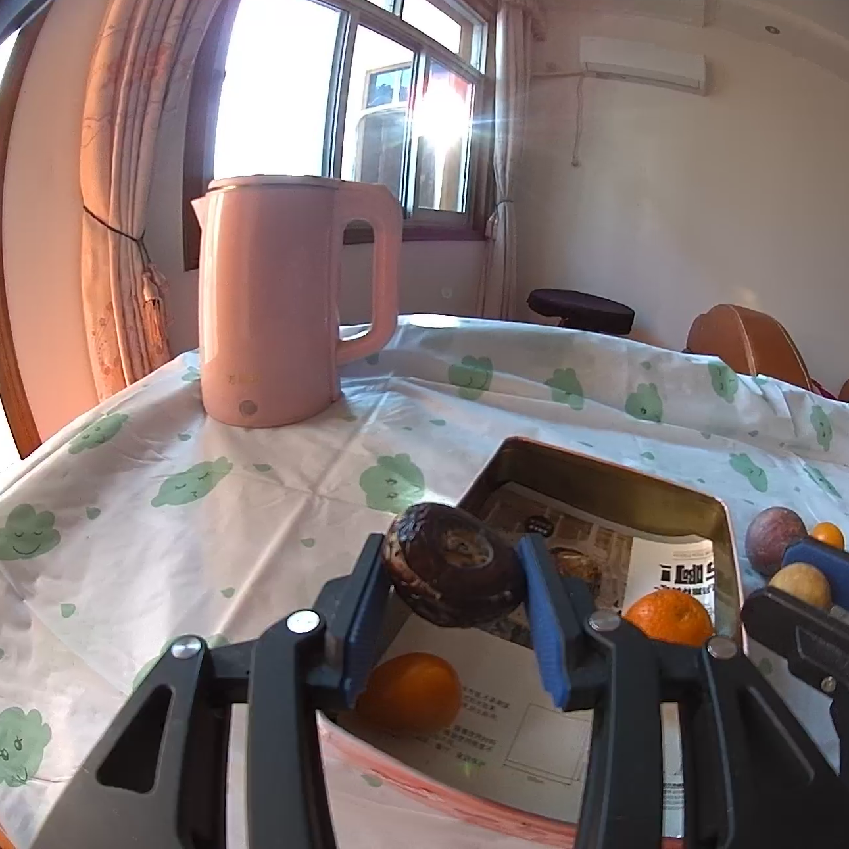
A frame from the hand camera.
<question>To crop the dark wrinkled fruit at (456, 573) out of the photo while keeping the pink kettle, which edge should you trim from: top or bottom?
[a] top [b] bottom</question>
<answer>[b]</answer>
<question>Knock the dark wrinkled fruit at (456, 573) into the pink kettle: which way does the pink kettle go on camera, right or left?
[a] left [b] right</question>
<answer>[a]</answer>
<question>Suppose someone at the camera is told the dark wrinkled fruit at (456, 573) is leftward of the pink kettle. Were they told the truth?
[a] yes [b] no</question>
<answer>[b]</answer>
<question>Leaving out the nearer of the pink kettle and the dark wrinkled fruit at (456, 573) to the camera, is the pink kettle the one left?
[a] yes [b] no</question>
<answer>[a]</answer>
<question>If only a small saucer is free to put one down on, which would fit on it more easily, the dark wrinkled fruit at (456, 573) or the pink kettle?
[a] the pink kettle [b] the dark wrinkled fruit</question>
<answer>[b]</answer>
